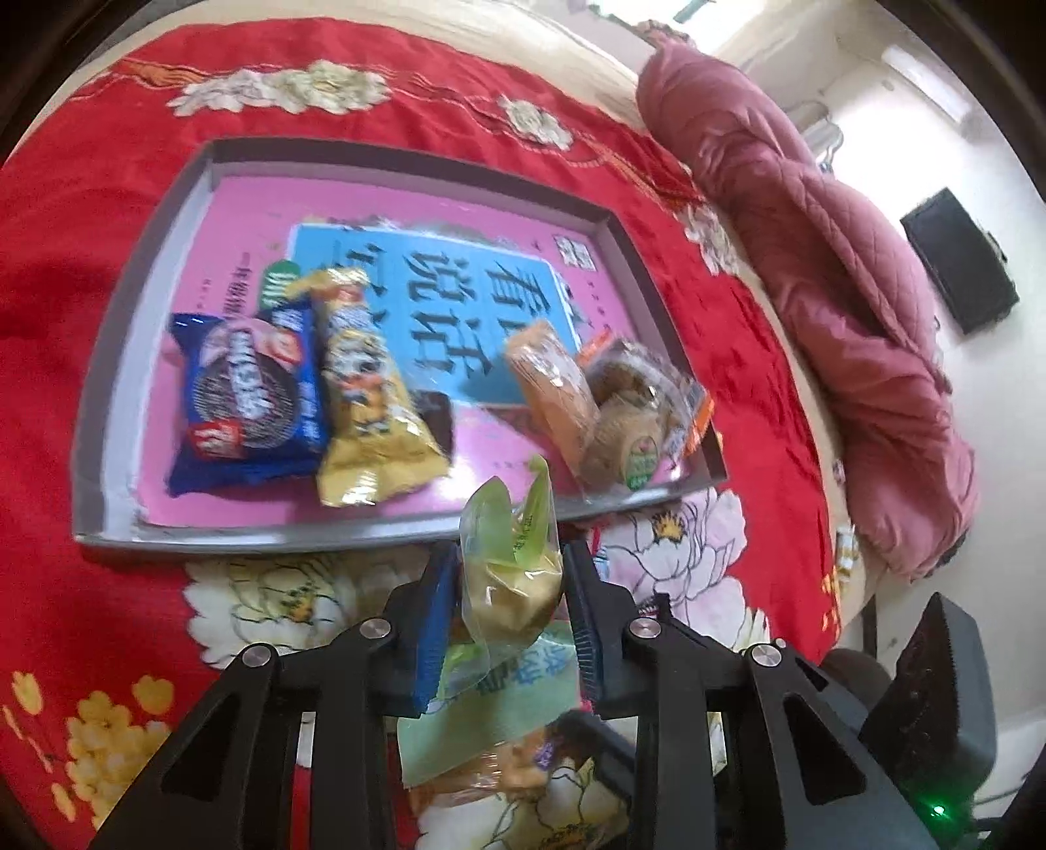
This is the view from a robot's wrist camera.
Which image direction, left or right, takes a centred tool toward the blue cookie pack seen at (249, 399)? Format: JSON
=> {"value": "left"}
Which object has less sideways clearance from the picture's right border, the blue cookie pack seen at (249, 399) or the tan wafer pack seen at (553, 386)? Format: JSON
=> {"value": "the tan wafer pack"}
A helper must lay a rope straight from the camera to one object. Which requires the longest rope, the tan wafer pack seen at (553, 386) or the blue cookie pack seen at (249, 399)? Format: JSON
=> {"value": "the tan wafer pack"}
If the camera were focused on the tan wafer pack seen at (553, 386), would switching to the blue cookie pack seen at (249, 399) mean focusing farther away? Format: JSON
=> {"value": "no"}
